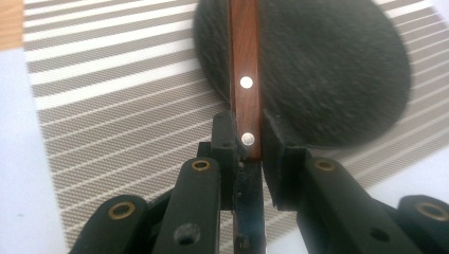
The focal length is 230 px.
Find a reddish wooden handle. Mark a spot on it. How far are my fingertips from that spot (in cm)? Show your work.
Where the fingertips would meet: at (244, 142), depth ≈ 11.4 cm
Reddish wooden handle: at (244, 19), depth ≈ 11.0 cm
Forward = object depth − fingertip depth = 11.0 − 11.4 = -0.4 cm
Right of the fingertips ≈ 0.0 cm
Down from the fingertips ≈ -5.9 cm
Distance = √(forward² + right² + down²) = √((-0.4)² + 0.0² + (-5.9)²) = 5.9 cm
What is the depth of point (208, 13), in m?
0.21
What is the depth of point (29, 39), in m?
0.19
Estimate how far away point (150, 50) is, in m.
0.20
